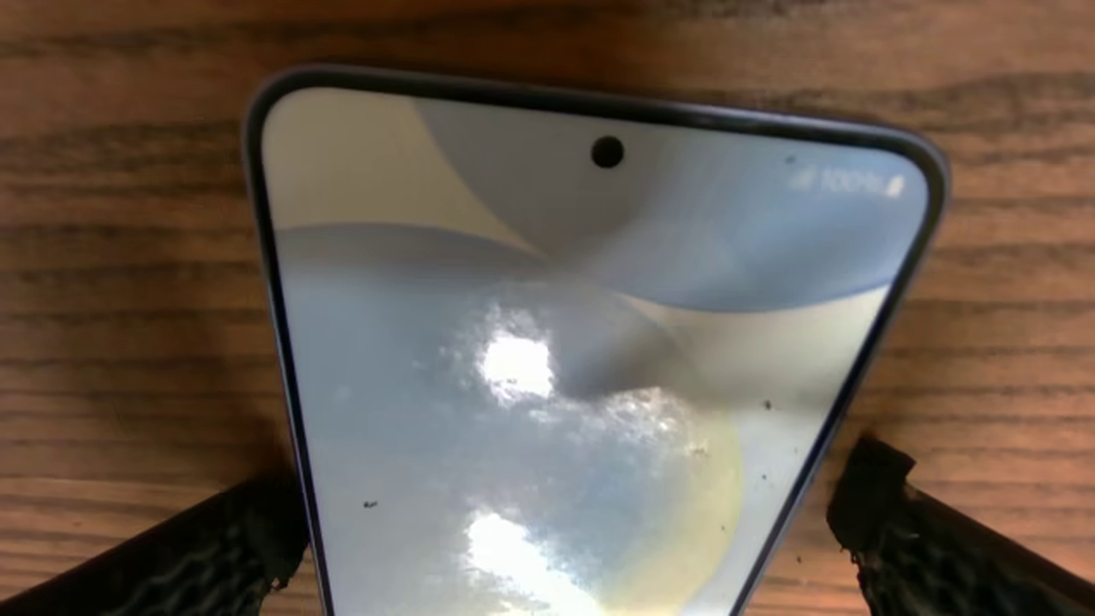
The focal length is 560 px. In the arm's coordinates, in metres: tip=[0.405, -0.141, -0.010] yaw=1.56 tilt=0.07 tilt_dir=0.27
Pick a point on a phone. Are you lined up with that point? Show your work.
Phone: pixel (587, 274)
Where the gripper would land: (544, 505)
Error right in the image ≈ 0.005 m
Error up in the image ≈ 0.045 m
Image right, in the arm's axes = (cos(yaw), sin(yaw)) = (cos(1.56), sin(1.56)) = (0.011, 1.000)
Image up, in the arm's axes = (-sin(yaw), cos(yaw)) = (-1.000, 0.011)
Move = error right × image right + error up × image up = 0.005 × (0.011, 1.000) + 0.045 × (-1.000, 0.011) = (-0.045, 0.005) m
Goal = tip + move = (0.405, -0.141) + (-0.045, 0.005) = (0.360, -0.136) m
Length of the move = √((-0.045)² + 0.005²) = 0.045 m
Lined up (within 0.02 m)? 0.045 ≥ 0.02, so no
